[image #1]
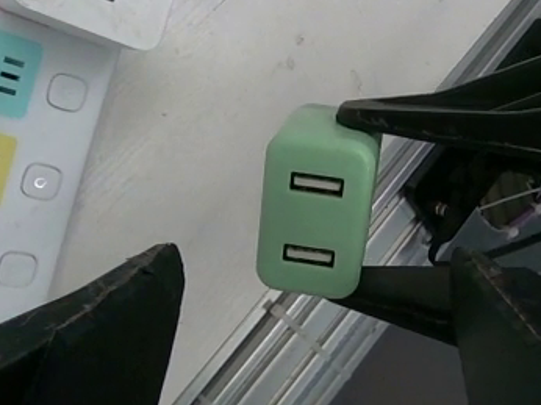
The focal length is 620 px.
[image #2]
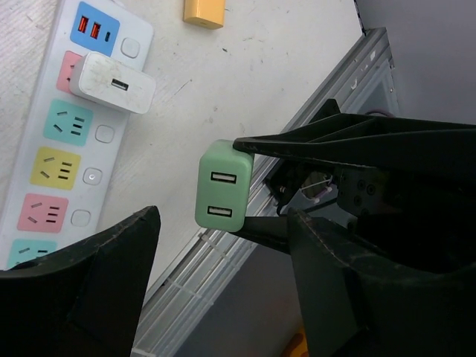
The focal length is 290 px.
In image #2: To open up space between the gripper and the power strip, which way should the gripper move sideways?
right
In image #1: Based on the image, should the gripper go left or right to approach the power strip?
left
